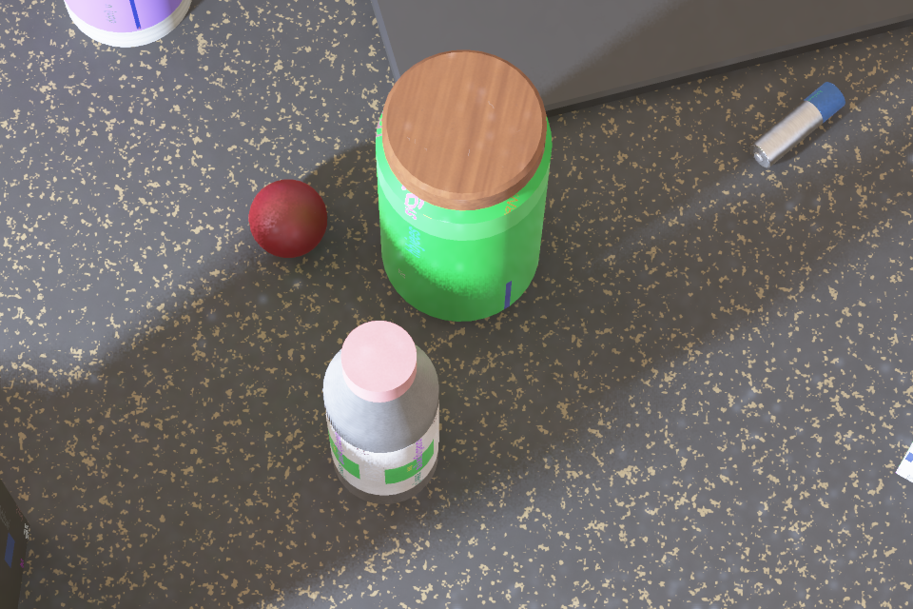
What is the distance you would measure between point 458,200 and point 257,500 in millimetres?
186

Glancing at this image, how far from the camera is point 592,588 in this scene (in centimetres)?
100.0

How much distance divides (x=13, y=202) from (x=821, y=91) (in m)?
0.384

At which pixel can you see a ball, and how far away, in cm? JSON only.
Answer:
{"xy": [288, 218], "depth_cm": 102.4}

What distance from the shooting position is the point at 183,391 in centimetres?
103.1

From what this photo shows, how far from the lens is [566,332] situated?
3.421 ft

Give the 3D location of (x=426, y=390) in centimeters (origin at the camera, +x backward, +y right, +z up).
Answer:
(-92.5, -1.2, -3.5)

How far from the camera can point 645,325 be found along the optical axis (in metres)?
1.044

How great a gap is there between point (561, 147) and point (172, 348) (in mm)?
207

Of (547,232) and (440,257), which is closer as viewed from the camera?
(440,257)

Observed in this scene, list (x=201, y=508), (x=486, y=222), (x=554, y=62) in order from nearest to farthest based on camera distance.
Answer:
(x=486, y=222) < (x=201, y=508) < (x=554, y=62)

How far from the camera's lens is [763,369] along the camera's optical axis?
1037mm

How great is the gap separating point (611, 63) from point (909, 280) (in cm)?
17.3

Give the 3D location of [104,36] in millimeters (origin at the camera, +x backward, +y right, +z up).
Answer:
(-1085, -169, 128)

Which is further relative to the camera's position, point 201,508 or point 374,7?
point 374,7

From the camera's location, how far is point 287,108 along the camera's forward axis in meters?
1.082

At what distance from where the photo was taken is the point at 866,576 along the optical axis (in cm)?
100.4

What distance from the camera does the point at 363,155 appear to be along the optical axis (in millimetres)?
1073

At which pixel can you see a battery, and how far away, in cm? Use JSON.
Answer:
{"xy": [797, 125], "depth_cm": 106.6}
